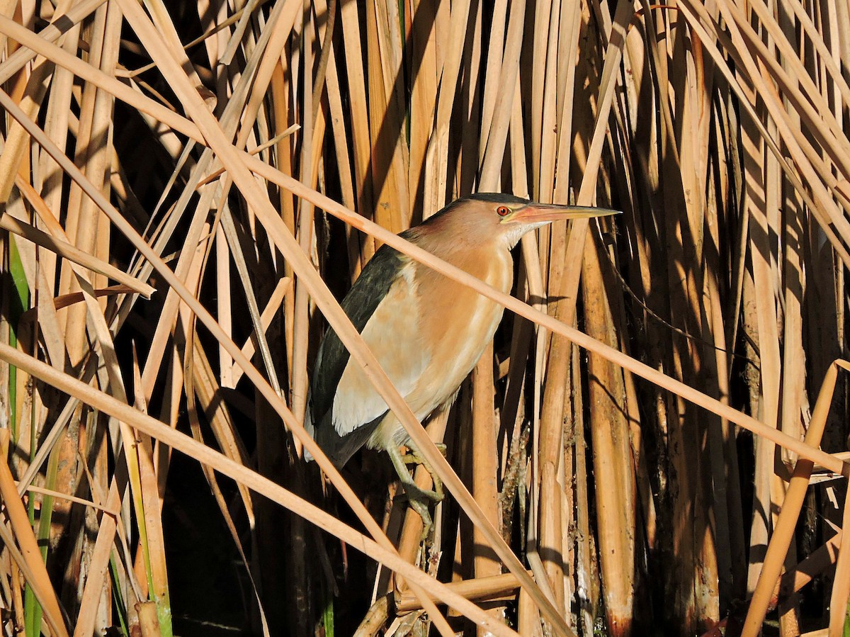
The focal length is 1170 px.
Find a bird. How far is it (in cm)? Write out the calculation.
Pixel: (421, 327)
Edge pixels: (332, 460), (511, 195)
Size in pixels = √((511 - 332)² + (460 - 195)²) = 320 px
True size ≈ 17.3 cm
Distance = focal length · true size / size in pixels = 1170 · 17.3 / 320 = 63.3 cm
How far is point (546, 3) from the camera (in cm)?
56.4
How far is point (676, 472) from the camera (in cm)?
64.0
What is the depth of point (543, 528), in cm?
55.6
